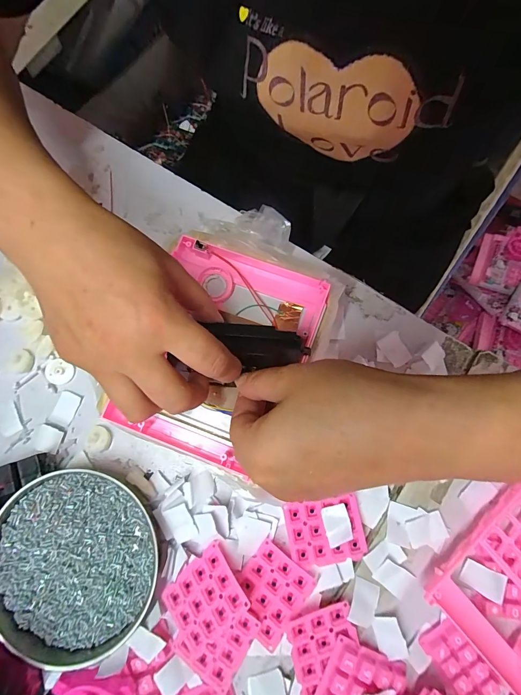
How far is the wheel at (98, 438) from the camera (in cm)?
29.2
